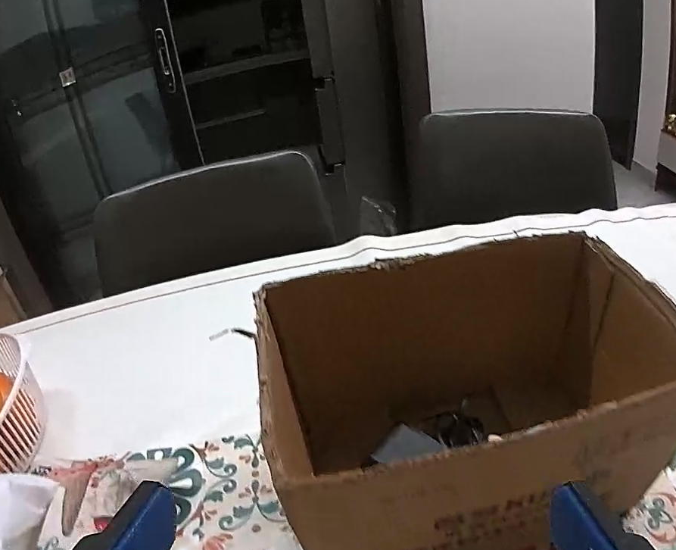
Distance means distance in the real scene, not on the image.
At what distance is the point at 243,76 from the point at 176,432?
118.89 inches

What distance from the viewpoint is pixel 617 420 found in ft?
0.58

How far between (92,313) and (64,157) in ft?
3.50

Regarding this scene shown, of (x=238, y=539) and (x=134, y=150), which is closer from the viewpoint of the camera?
(x=238, y=539)

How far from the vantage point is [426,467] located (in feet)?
0.55

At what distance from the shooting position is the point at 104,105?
1291mm

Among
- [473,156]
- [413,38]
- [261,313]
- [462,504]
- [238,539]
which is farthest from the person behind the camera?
[413,38]

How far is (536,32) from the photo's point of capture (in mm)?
1215

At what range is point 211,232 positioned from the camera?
66.4cm

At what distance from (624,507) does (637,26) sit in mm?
3055

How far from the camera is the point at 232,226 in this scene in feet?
2.18

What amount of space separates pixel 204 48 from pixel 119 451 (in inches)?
127.37

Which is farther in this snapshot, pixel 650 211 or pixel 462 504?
pixel 650 211

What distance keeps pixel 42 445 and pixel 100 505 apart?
0.20m

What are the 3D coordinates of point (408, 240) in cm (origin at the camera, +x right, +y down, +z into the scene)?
(9.2, -4.6, 61.0)

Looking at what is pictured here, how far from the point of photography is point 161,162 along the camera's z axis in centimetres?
143.6

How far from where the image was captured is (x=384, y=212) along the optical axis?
5.621ft

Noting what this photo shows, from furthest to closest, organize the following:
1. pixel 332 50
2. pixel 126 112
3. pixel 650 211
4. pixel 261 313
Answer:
pixel 332 50, pixel 126 112, pixel 650 211, pixel 261 313

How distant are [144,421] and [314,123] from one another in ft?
9.91

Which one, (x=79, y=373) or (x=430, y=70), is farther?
(x=430, y=70)

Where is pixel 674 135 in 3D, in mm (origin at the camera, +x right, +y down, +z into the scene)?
(1867, -887, 2062)

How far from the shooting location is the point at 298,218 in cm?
66.4

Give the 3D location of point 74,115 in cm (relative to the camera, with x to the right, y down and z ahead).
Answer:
(-85.2, -55.3, 128.7)
